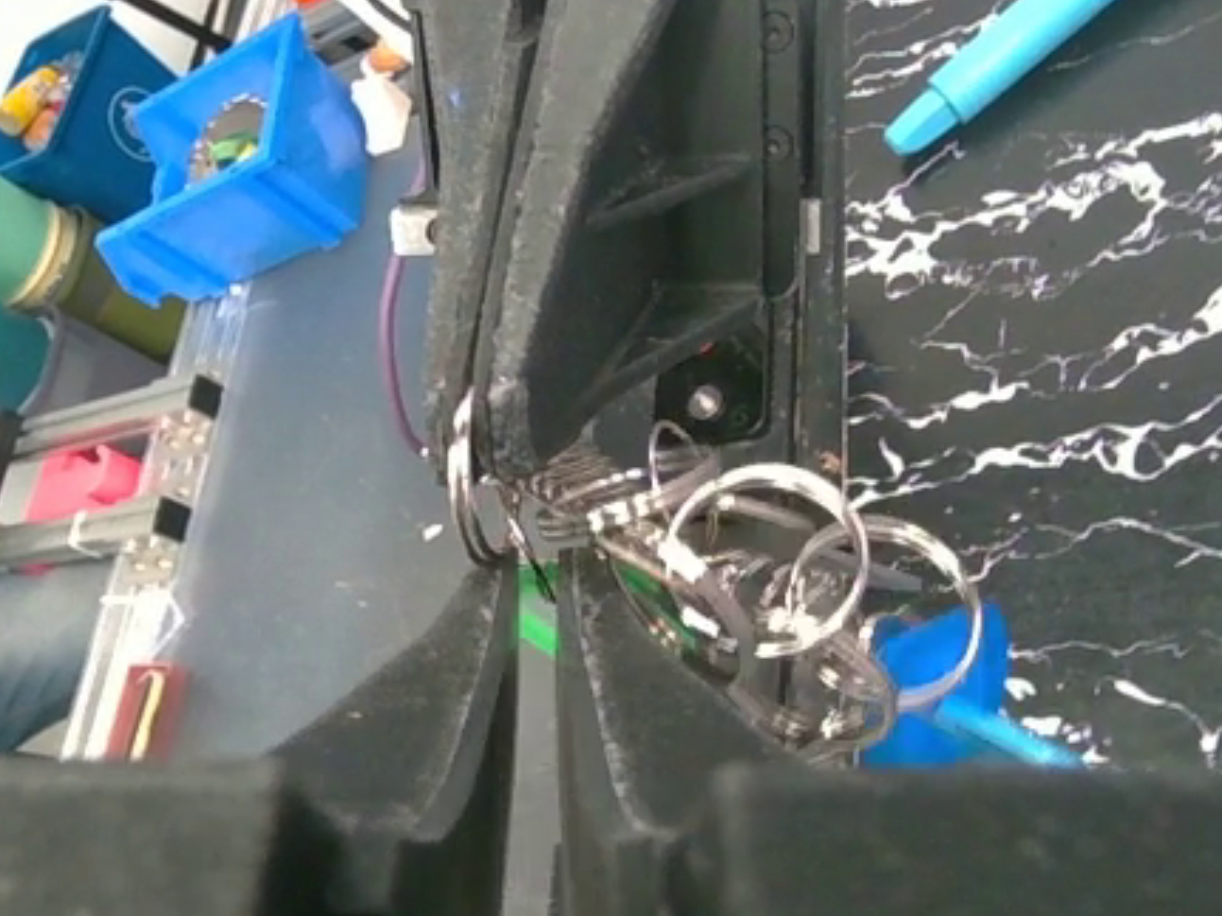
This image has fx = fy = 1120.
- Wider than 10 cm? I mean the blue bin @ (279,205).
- Yes.
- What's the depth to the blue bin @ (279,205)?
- 87.2 cm.
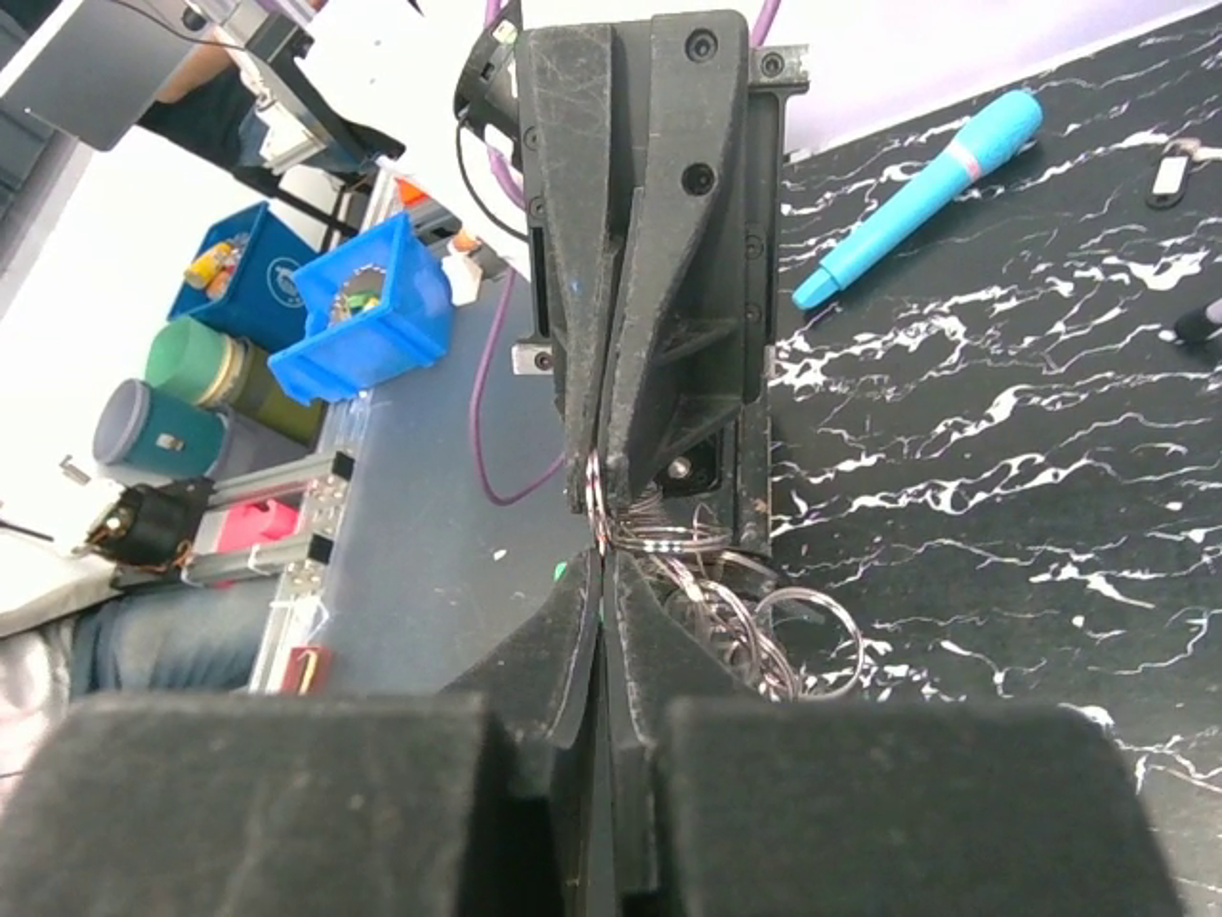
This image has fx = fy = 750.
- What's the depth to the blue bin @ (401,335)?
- 87.9 cm.
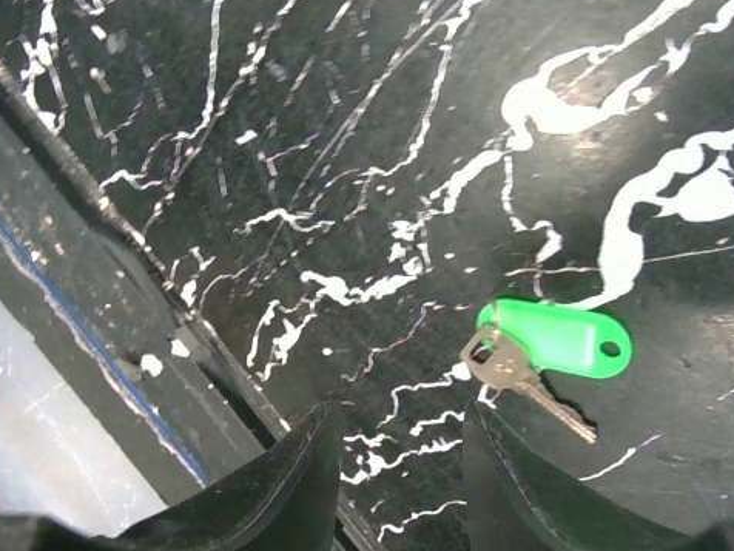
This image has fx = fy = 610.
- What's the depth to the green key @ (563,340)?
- 18.8 cm.
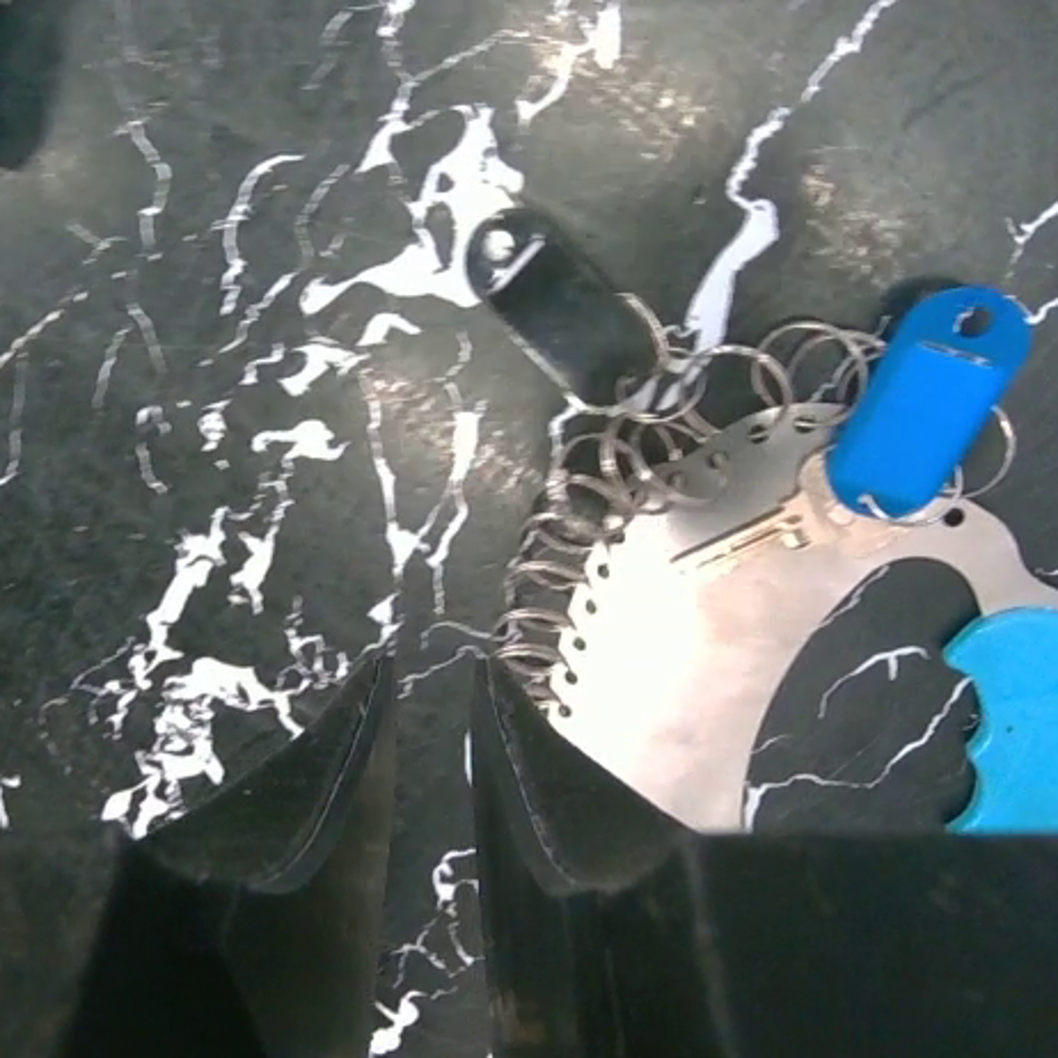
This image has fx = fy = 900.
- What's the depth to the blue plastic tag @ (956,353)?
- 16.2 cm.
